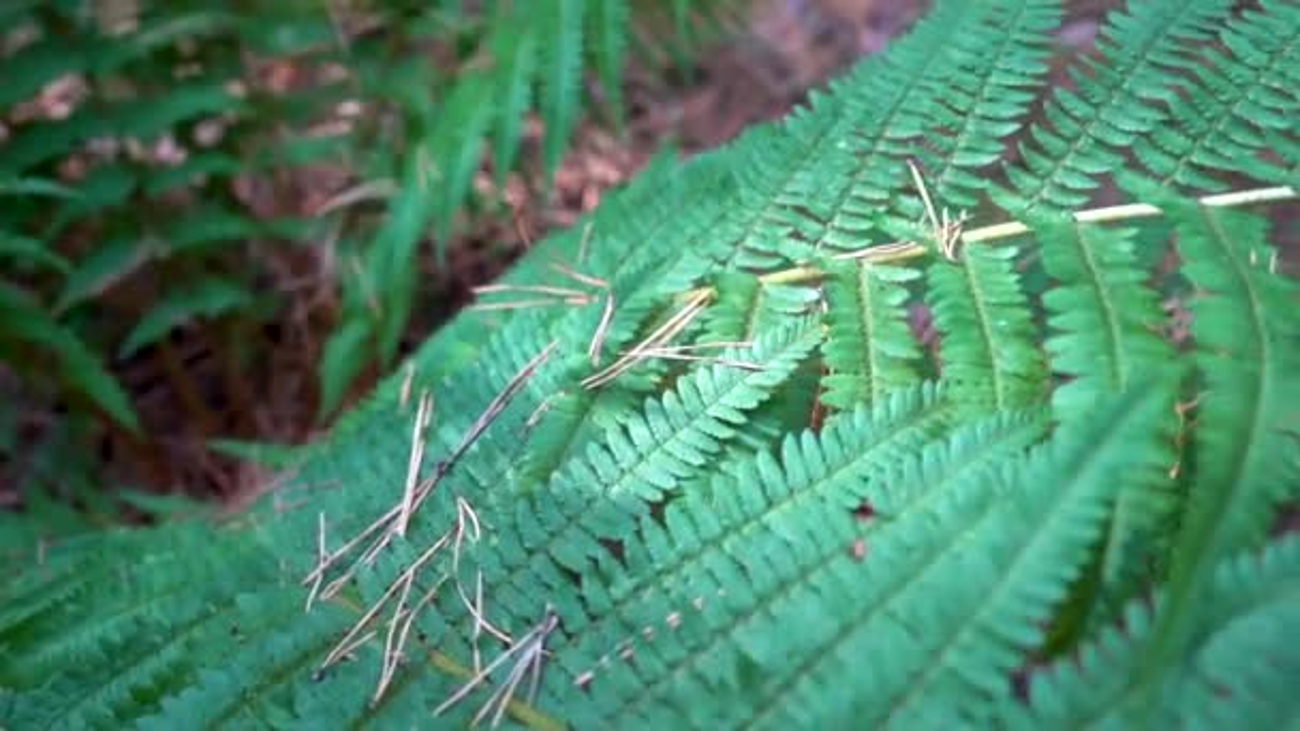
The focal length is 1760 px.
Camera-to-fern frond @ (655, 452) range? Roughly is fine. Answer in a sentence. Answer: The estimated depth of the fern frond @ (655, 452) from the camera is 33 centimeters.
Which of pixel (982, 537) and pixel (484, 514) is at the greater distance from the camera? Answer in a sentence. Answer: Looking at pixel (982, 537) and pixel (484, 514), the one further back is pixel (484, 514).
Is pixel (1256, 417) nearer to the point the photo was taken from than the green plant stem @ (1020, 229)? Return a boolean. Answer: true
Give me the range from the camera to the brown pine needle @ (424, 484). Roughly is fine. Answer in a sentence. Answer: Measured from the camera, the brown pine needle @ (424, 484) is 35 centimeters away.
How far from the camera would you say pixel (785, 293) is? Roughly is fine. Answer in a sentence. Answer: As far as I can tell, pixel (785, 293) is 36 centimeters from the camera.
Measure the green plant stem @ (1020, 229) to the fern frond @ (655, 452), straight line. Roughly is fine. Answer in a sentence. Answer: A straight line from the green plant stem @ (1020, 229) to the fern frond @ (655, 452) would be 9 centimeters long.
